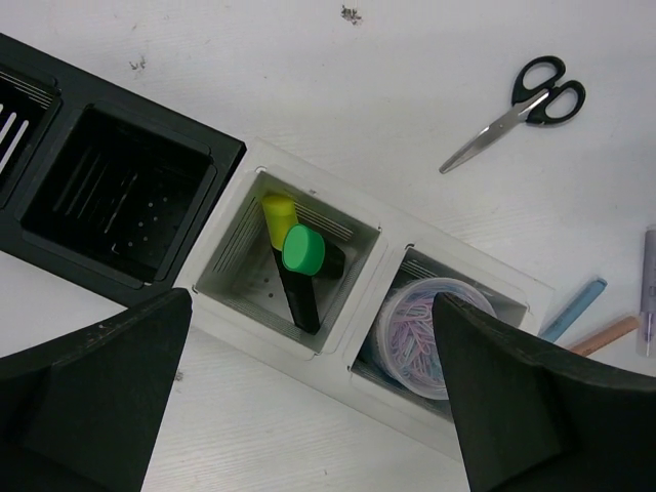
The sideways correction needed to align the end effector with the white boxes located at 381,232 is 1.4 in right.
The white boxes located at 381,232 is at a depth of 8.5 in.
